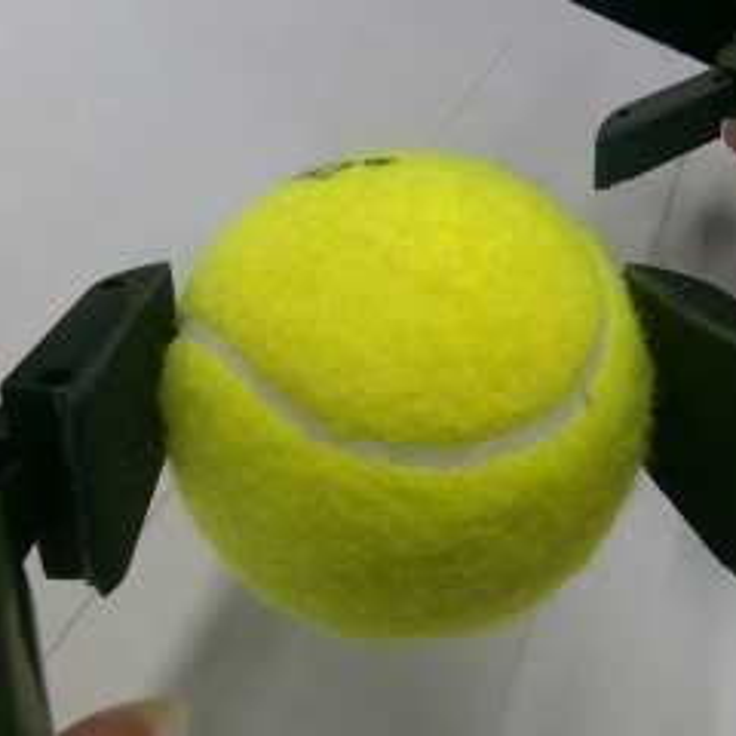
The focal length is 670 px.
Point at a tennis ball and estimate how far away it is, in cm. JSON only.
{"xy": [403, 391], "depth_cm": 6.2}
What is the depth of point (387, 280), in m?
0.06
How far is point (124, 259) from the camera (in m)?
0.20
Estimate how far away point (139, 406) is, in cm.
8.2
